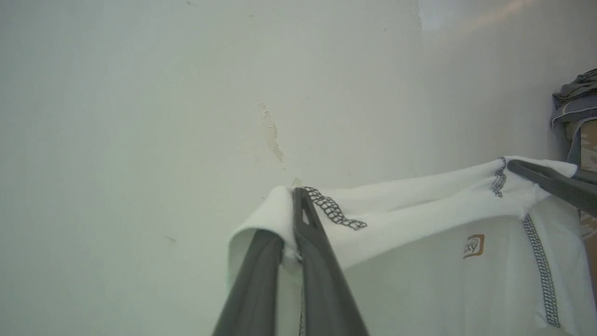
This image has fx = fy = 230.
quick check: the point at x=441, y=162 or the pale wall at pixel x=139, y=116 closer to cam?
That would be the pale wall at pixel x=139, y=116.
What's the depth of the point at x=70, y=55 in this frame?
Around 24 centimeters.
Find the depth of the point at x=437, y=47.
About 46 centimeters from the camera.
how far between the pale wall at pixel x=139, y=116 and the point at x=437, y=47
Roughly 55 centimeters in a straight line.
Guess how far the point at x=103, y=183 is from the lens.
It's roughly 25 centimeters from the lens.
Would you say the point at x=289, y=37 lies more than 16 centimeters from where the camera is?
Yep.
